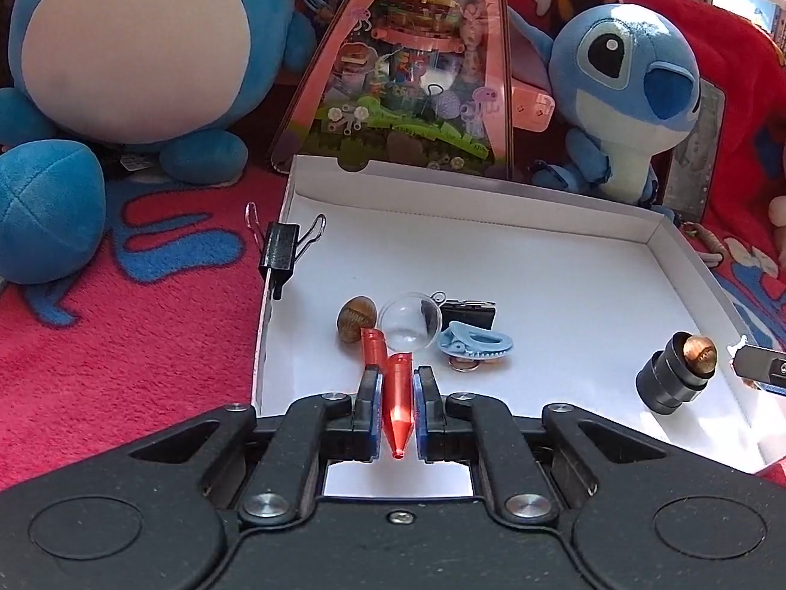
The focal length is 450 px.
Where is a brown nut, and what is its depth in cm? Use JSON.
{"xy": [356, 319], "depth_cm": 20.1}
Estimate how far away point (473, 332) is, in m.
0.21
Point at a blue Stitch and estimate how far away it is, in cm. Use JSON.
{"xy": [619, 88], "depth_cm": 27.8}
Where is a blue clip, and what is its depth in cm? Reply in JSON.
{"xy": [476, 346], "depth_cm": 20.7}
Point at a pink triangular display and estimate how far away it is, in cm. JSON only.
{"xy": [422, 40], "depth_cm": 27.5}
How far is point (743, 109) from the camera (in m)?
0.38
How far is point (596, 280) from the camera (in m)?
0.29
